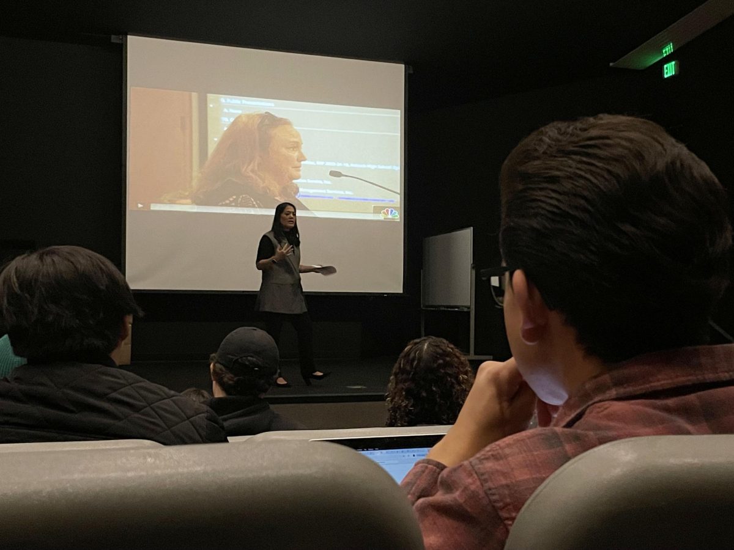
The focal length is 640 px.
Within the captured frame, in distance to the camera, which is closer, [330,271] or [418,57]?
[330,271]

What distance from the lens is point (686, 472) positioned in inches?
15.1

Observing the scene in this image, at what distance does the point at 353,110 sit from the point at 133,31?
2.01 m

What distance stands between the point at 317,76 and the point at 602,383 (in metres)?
5.72

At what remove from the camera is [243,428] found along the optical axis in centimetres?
183

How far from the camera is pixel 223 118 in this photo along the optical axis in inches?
222

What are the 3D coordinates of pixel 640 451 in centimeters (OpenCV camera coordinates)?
(17, 11, 39)

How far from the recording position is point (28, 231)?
18.3ft

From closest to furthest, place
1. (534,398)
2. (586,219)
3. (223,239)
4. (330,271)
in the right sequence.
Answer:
(586,219)
(534,398)
(330,271)
(223,239)

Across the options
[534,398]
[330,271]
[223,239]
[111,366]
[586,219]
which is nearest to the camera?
[586,219]

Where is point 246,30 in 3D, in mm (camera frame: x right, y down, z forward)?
(-1035, -2098, 5512)

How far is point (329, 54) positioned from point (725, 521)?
603 centimetres

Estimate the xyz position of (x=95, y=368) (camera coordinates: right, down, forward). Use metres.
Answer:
(-0.51, 0.17, 1.20)

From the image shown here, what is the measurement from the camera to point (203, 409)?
1259 mm

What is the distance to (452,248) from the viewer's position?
618 cm

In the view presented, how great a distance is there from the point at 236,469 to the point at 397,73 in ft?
20.0

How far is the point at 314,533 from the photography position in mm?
353

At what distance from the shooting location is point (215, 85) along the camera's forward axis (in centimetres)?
562

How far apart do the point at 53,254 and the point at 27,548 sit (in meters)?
1.16

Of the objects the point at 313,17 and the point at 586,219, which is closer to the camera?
the point at 586,219

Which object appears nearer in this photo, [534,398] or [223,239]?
[534,398]

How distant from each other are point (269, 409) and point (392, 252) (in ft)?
13.7

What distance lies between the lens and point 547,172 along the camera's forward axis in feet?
1.89
